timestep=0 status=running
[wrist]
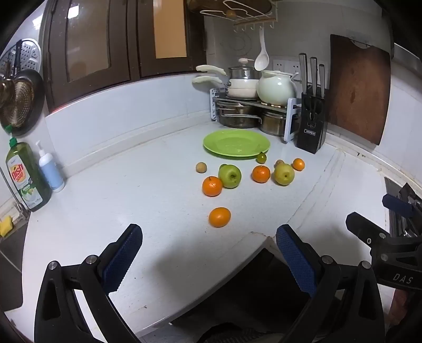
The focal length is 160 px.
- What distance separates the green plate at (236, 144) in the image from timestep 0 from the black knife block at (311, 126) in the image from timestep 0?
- 274 millimetres
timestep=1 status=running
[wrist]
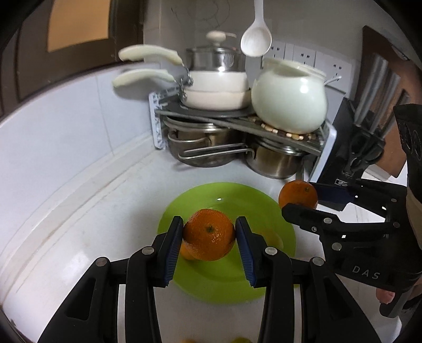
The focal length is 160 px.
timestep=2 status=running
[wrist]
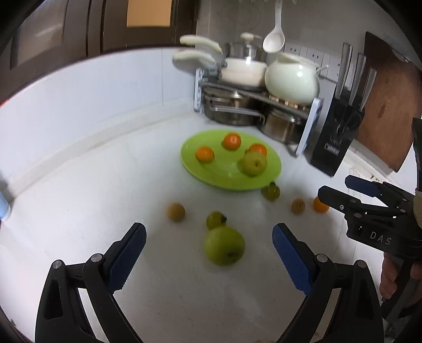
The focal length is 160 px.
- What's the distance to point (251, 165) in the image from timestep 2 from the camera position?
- 295 millimetres
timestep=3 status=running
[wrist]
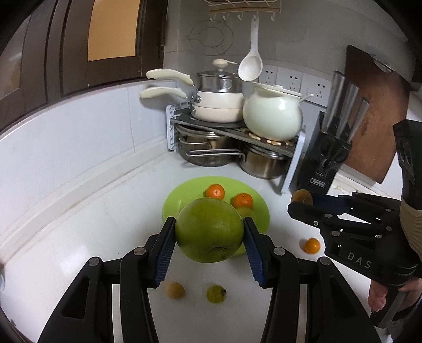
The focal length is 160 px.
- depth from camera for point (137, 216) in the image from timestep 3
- 322 millimetres
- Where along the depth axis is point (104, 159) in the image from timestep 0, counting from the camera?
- 517 millimetres
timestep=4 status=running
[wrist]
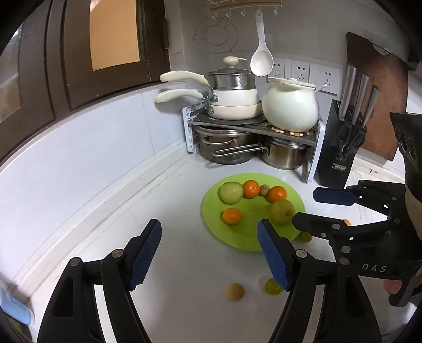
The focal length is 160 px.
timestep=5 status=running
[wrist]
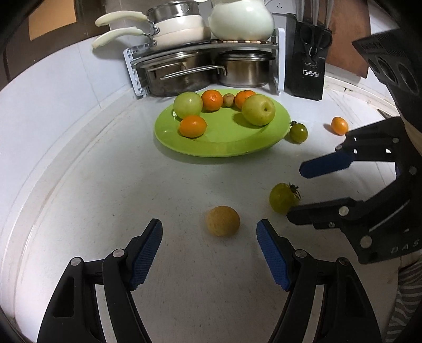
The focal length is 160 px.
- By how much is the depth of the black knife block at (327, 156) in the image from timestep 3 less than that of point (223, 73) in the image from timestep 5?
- 61 millimetres
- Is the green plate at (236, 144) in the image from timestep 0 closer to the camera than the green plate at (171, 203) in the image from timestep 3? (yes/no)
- no
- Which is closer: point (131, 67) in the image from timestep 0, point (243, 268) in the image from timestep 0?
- point (243, 268) in the image from timestep 0
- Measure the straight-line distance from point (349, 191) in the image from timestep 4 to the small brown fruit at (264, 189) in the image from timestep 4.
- 229 millimetres
